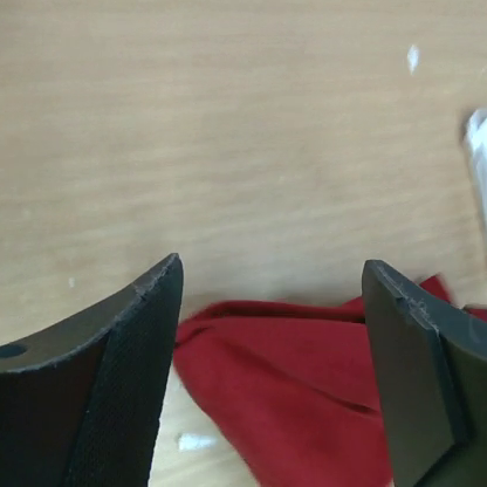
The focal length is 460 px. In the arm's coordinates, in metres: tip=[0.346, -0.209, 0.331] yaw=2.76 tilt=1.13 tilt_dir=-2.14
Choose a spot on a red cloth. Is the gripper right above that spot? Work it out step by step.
Red cloth: at (281, 372)
Where the gripper would land: (156, 293)
Error right in the image: about 0.106 m
Error up in the image: about -0.072 m
Image right, in the arm's axes = (cos(yaw), sin(yaw)) = (cos(2.76), sin(2.76)) = (-0.928, 0.372)
Image up, in the arm's axes = (-sin(yaw), cos(yaw)) = (-0.372, -0.928)
Move = error right * image right + error up * image up = 0.106 * (-0.928, 0.372) + (-0.072) * (-0.372, -0.928) = (-0.072, 0.106) m
Target = tip + move = (0.346, -0.209) + (-0.072, 0.106) = (0.274, -0.103) m
Length of the move = sqrt((-0.072)^2 + 0.106^2) = 0.128 m
Lined up (within 0.02 m)? 0.128 >= 0.02, so no
